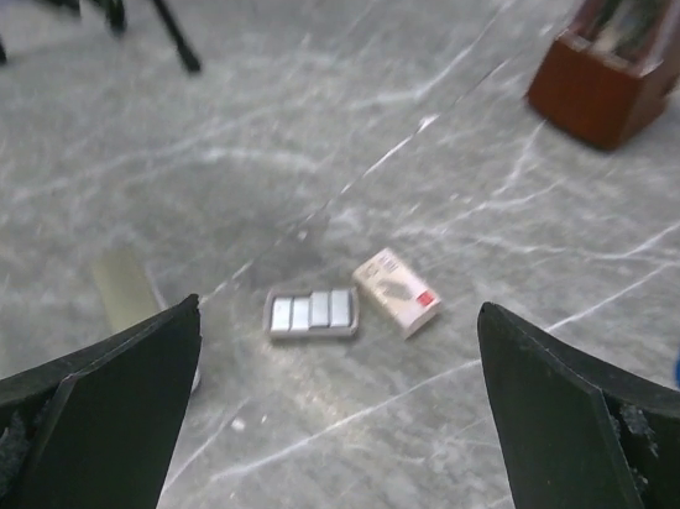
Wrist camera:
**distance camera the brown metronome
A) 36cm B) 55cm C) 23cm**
A)

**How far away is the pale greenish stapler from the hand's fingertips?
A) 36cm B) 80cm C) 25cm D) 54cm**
C)

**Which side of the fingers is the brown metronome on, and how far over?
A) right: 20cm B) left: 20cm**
A)

